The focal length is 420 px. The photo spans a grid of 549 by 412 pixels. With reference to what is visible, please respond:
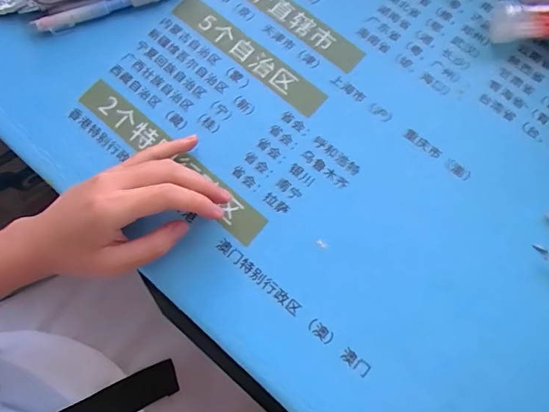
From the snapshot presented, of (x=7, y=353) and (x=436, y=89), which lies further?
(x=7, y=353)

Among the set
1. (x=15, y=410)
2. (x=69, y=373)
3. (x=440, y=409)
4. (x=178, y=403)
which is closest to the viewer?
(x=440, y=409)

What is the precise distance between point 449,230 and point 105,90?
0.987 feet

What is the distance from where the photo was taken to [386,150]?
33.8 cm

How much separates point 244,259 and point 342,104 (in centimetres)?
15.0

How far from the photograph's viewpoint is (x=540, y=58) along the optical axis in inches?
14.18

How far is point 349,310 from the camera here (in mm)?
314

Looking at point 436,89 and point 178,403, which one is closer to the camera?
point 436,89

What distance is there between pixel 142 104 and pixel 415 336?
277 mm

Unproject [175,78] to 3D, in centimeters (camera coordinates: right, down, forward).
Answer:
(-8.4, -10.9, 34.5)

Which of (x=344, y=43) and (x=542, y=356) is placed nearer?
(x=542, y=356)

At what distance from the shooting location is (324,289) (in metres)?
0.316

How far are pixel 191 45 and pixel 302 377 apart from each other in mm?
279

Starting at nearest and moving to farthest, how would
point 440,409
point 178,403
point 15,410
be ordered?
1. point 440,409
2. point 15,410
3. point 178,403

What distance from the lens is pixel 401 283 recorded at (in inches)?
12.63

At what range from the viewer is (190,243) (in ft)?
1.050

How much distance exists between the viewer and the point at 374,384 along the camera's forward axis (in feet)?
0.998

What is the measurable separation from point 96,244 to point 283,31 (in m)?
0.235

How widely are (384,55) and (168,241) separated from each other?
237 mm

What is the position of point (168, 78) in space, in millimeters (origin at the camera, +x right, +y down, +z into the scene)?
(-91, -109, 345)

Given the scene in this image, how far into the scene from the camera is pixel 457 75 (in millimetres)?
353

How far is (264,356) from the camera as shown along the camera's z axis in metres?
0.307

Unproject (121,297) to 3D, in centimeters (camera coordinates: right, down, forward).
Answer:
(-16.4, 9.7, 45.0)
